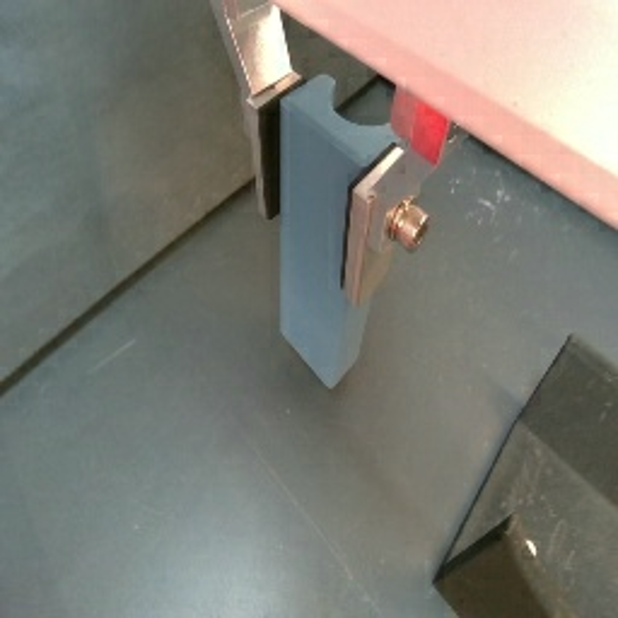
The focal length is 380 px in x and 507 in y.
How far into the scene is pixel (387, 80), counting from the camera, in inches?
I'd estimate 13.5 in.
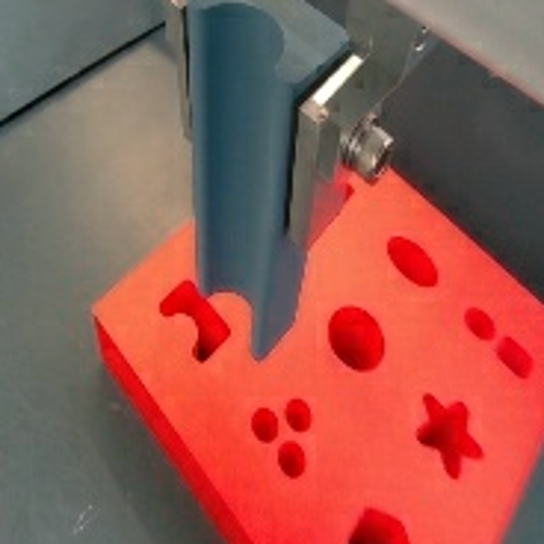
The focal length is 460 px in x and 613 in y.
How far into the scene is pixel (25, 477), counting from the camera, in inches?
I'd estimate 10.7 in.
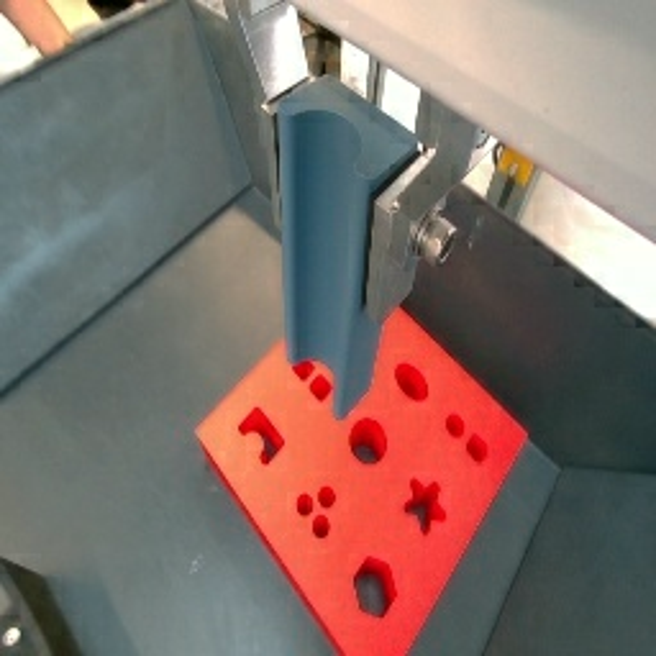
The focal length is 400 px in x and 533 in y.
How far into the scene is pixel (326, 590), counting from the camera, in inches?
I'd estimate 12.8 in.
